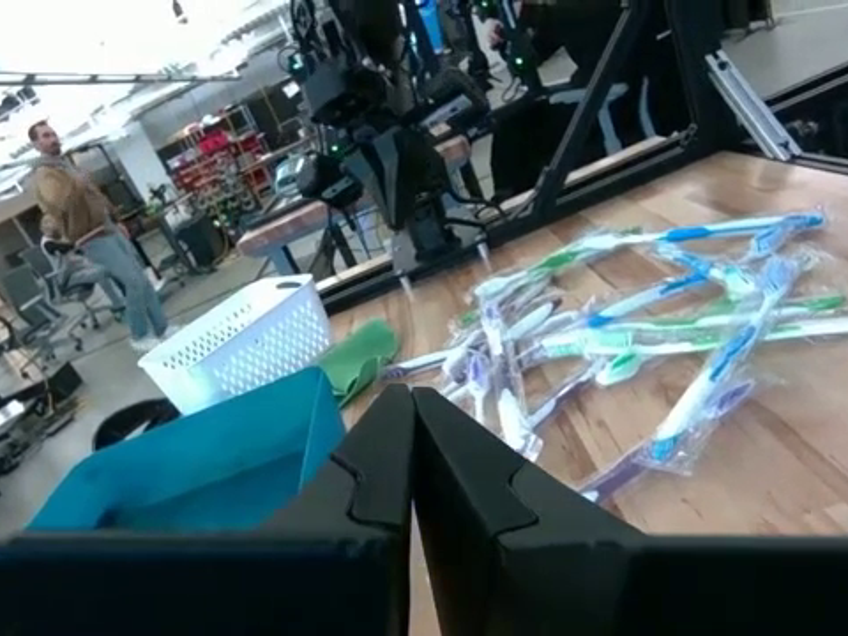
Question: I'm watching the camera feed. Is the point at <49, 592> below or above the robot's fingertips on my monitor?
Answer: below

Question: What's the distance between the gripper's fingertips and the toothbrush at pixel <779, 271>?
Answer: approximately 39.3 cm

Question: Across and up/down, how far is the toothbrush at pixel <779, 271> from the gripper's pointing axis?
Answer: 27.3 cm to the right / 4.3 cm down

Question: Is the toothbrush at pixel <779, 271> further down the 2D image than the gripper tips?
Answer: no

